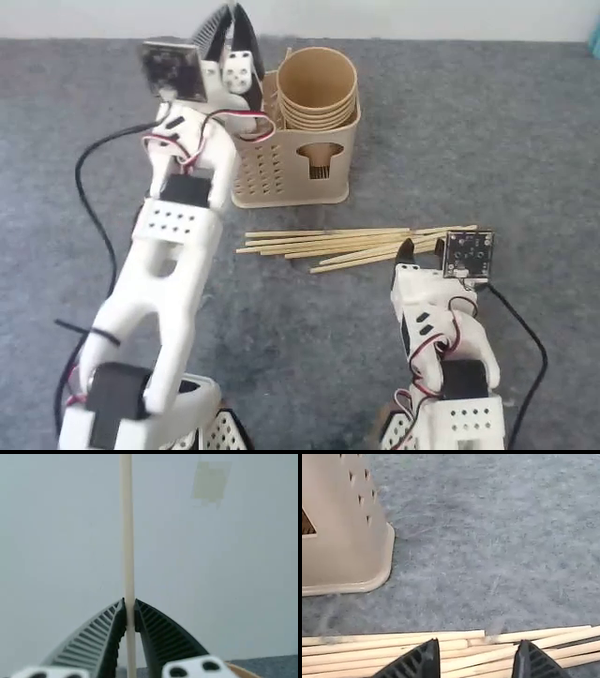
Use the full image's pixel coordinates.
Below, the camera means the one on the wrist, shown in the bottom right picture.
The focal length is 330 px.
range to point (504, 611) ... 20.4 cm
distance from point (390, 553) to point (550, 572) ... 11.3 cm
d(point (504, 611), point (454, 564)) ... 5.0 cm
deeper of point (550, 527) and point (548, 664) ... point (550, 527)
depth to point (550, 572) ... 21.5 cm
